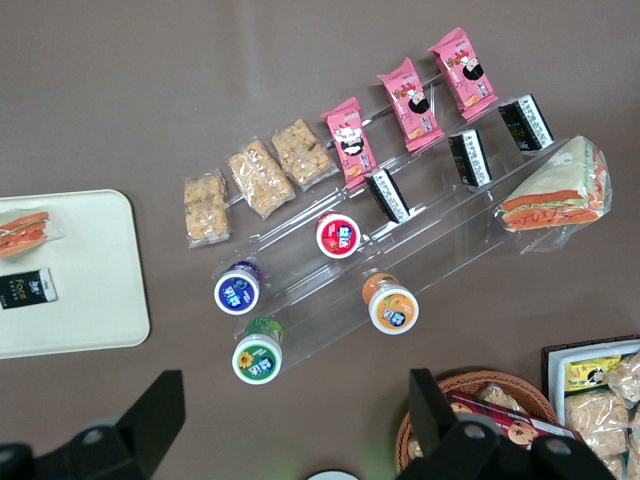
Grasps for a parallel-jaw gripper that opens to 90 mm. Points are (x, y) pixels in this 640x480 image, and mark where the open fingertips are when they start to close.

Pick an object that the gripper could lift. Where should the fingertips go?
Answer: [[379, 107], [436, 116]]

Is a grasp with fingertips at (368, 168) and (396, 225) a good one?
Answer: Yes

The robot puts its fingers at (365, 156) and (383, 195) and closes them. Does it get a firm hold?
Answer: No

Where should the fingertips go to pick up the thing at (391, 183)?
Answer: [[369, 205], [401, 186]]

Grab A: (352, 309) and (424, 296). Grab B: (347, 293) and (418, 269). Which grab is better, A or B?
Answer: A

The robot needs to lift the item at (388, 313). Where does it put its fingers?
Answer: [[363, 321], [414, 285]]

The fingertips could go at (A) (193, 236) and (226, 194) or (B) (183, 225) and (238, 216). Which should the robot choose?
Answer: B

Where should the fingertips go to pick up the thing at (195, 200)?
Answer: [[184, 215], [233, 209]]

